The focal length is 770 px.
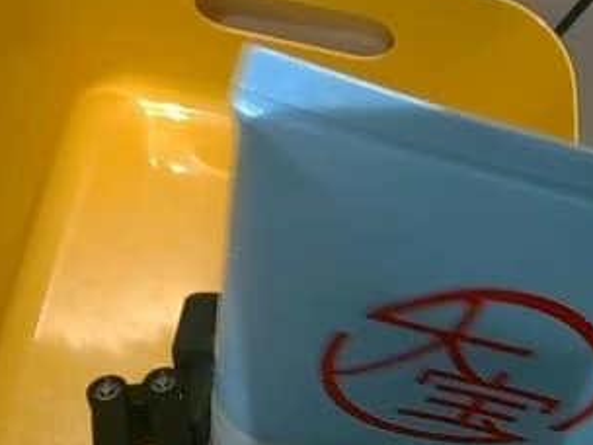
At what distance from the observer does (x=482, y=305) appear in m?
0.09

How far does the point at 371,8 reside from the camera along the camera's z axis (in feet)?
0.94

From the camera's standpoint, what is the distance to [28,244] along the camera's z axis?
1.117ft

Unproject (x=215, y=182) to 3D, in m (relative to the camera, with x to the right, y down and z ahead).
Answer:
(-0.037, -0.019, 0.360)

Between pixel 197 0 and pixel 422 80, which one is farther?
pixel 422 80

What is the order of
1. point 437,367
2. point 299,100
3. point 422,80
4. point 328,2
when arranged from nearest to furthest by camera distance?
point 299,100
point 437,367
point 328,2
point 422,80

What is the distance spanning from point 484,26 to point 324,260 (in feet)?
0.74

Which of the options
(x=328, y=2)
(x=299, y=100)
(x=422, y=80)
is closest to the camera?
(x=299, y=100)

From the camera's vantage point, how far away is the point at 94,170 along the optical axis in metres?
0.35

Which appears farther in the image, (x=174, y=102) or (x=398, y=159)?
(x=174, y=102)

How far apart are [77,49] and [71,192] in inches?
2.54

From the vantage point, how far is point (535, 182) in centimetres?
6.8

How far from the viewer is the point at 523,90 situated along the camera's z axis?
11.50 inches

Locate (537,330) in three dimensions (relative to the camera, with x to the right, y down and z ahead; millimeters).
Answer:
(28, 13, 89)

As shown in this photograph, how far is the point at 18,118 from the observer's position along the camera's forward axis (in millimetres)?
300

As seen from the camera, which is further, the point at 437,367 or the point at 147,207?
the point at 147,207

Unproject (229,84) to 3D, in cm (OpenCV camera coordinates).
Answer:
(-3.1, -6.4, 35.5)

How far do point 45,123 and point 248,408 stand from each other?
249mm

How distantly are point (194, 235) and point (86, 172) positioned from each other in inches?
2.22

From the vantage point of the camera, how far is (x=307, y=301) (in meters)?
0.09

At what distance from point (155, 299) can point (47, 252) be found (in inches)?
2.00

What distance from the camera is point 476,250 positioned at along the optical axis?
0.251 ft

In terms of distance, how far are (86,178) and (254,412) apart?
0.841ft
